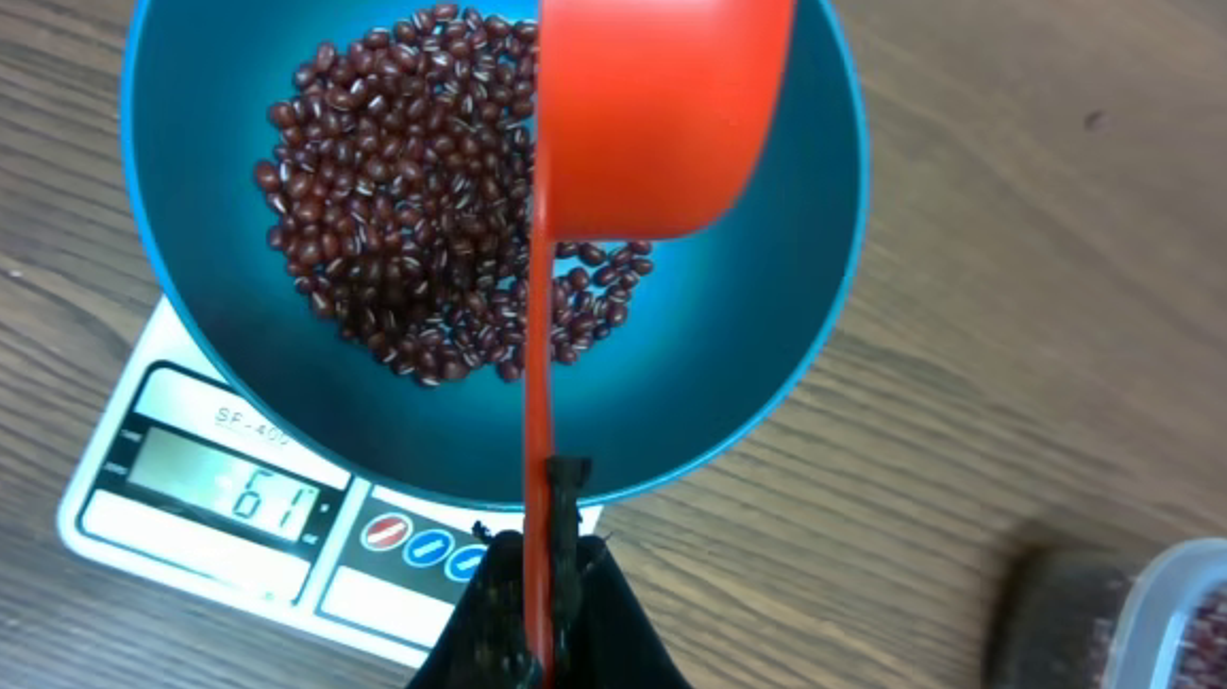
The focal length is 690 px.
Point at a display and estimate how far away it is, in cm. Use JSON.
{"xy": [192, 471], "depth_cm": 20.6}
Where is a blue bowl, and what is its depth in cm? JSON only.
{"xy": [673, 385], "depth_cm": 19.3}
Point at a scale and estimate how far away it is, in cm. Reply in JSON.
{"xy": [211, 509], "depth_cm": 20.8}
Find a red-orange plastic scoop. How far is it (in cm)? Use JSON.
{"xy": [664, 7], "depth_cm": 8.9}
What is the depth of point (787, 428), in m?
0.28
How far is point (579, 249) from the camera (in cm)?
22.0
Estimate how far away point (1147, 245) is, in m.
0.34
